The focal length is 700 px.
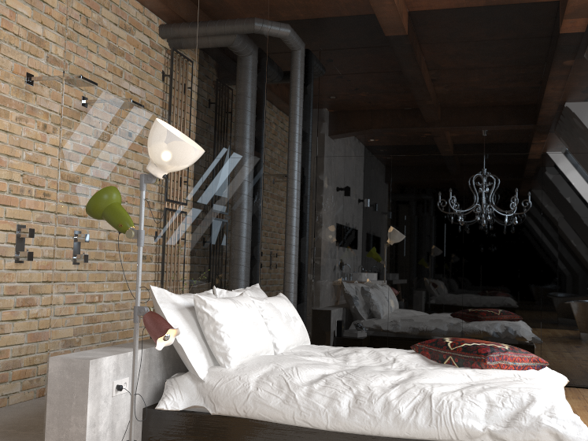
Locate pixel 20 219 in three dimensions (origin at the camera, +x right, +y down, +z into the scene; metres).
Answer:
(-1.77, -0.01, 4.51)

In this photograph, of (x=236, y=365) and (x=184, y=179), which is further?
(x=184, y=179)

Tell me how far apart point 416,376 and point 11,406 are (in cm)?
260

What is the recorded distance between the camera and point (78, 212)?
3.31 meters

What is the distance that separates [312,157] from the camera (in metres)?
6.71

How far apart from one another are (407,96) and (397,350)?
9.48ft

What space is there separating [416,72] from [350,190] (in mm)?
1243

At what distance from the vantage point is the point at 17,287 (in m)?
4.49

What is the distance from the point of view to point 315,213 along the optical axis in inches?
262

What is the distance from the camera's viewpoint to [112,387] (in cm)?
322

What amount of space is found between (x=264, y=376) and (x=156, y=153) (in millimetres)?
1230

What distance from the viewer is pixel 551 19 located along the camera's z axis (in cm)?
619

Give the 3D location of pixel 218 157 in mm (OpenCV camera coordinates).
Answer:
(-536, -443, 4947)

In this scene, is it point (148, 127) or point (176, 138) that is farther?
point (148, 127)

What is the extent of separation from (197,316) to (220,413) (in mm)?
528

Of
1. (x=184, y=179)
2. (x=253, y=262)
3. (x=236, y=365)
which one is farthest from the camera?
(x=253, y=262)

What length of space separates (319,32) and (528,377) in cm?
422

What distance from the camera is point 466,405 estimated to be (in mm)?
3097

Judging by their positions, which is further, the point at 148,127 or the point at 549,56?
the point at 549,56

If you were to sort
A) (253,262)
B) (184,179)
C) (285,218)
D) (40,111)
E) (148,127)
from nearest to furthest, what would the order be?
(148,127) → (184,179) → (40,111) → (253,262) → (285,218)

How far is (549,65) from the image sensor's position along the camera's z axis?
6.16m

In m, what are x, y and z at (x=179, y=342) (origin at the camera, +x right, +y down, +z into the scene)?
(-0.57, 0.61, 3.51)

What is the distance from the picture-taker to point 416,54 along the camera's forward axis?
650cm
